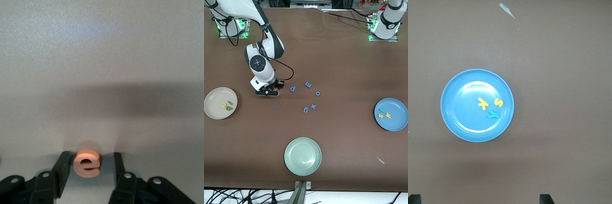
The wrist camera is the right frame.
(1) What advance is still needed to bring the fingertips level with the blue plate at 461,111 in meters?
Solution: about 0.397 m
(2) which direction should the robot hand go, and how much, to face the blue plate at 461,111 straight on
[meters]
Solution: 0.080 m left, 0.060 m up
